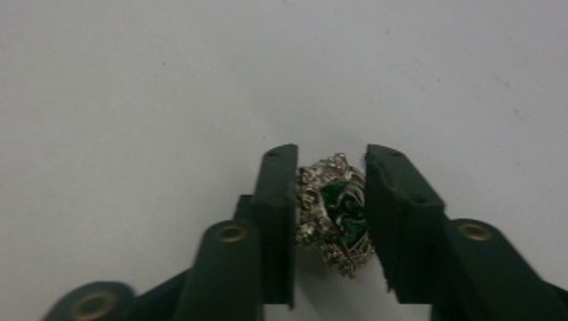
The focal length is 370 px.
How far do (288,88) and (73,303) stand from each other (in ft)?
0.33

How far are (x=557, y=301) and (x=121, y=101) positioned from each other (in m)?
0.13

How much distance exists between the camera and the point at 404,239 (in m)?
0.07

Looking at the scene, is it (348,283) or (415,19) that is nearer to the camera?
(348,283)

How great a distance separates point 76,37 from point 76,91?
2.5 centimetres

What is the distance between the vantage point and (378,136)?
13.2 centimetres

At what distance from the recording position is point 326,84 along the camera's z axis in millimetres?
140

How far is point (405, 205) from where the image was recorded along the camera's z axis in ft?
0.23

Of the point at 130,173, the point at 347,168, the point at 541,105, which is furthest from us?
the point at 541,105

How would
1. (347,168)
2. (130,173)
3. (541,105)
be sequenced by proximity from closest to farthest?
(347,168) < (130,173) < (541,105)

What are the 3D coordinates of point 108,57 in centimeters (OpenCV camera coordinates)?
(-6.6, -3.8, 13.8)

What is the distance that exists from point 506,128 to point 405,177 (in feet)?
0.28

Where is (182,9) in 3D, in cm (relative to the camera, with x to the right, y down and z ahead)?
(-4.2, -6.3, 15.1)

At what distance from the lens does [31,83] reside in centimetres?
13.1

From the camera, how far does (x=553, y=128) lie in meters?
0.14

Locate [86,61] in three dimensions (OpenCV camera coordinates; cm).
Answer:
(-7.3, -3.7, 13.7)

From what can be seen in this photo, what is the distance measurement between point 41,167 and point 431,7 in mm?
168

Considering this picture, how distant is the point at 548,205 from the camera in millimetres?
126

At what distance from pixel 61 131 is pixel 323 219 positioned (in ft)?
0.31

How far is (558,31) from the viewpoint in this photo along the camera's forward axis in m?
0.16

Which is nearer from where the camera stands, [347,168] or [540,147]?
[347,168]

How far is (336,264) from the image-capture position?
0.09 metres

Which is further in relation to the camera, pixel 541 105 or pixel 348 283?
pixel 541 105
